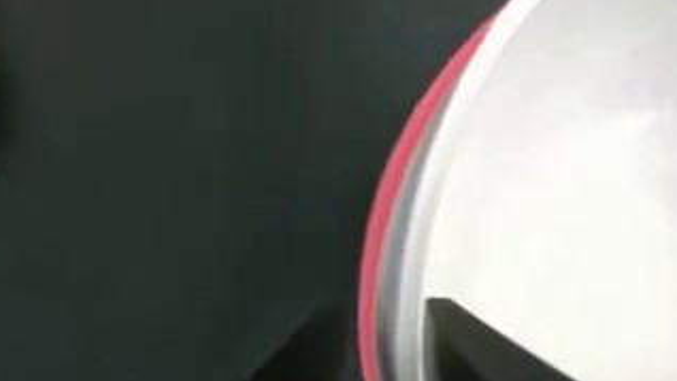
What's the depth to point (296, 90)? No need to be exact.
261 mm, roughly.
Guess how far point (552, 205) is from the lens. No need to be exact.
138 mm, roughly.
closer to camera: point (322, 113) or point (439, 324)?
It looks like point (439, 324) is nearer.
